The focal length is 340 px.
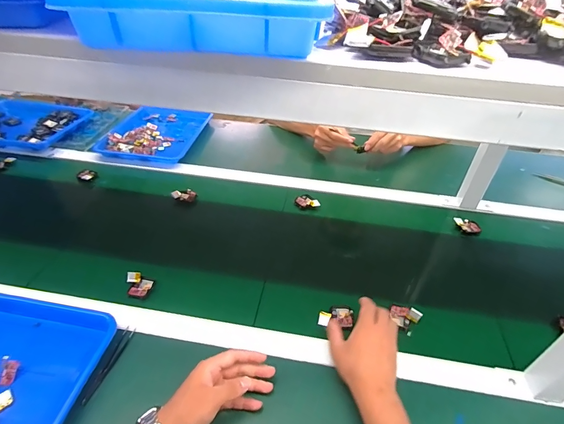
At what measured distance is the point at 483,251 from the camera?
2.644 feet

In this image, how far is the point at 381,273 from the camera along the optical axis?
3.984ft

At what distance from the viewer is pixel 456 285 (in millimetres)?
877

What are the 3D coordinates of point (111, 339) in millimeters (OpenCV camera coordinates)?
(-248, 184, 498)

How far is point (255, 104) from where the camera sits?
32.1cm

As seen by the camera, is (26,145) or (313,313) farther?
(26,145)

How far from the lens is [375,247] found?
1225 mm

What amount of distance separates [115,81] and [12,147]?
80.4 centimetres

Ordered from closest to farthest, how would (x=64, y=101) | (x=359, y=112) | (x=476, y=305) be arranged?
(x=359, y=112) → (x=476, y=305) → (x=64, y=101)

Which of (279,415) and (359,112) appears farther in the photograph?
(279,415)

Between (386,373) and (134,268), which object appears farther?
(134,268)

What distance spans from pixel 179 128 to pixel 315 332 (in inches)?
29.46

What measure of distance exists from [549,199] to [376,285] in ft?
1.912

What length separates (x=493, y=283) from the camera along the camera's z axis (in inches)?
30.81

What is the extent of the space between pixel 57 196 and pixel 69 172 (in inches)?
2.69

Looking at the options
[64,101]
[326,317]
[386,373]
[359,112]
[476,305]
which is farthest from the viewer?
[64,101]

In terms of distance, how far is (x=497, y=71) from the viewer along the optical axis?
0.963 ft

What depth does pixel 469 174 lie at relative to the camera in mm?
766

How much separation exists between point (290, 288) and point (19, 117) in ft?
3.216

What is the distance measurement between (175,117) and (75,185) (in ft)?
1.294

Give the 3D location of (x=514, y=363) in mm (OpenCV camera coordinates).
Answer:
(357, 233, 529)

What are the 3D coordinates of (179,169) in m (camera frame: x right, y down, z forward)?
(-0.263, -0.109, 0.879)

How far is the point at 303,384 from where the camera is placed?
0.481 meters
